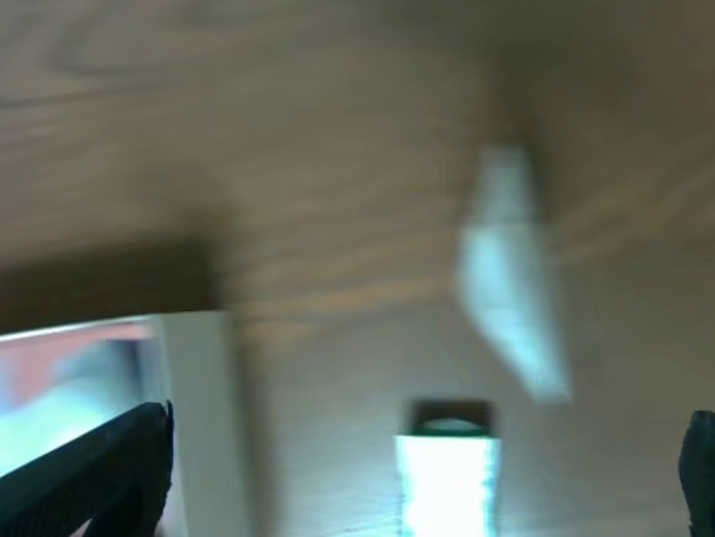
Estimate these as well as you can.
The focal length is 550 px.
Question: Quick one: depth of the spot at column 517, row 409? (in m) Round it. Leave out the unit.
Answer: 0.35

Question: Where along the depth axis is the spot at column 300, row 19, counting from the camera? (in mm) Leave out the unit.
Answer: 389

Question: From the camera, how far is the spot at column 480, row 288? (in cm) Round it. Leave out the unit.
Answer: 35

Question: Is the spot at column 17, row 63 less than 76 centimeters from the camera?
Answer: yes

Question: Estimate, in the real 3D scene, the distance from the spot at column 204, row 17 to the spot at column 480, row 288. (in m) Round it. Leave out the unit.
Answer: 0.28

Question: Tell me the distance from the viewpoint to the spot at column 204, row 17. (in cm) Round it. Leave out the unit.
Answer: 40

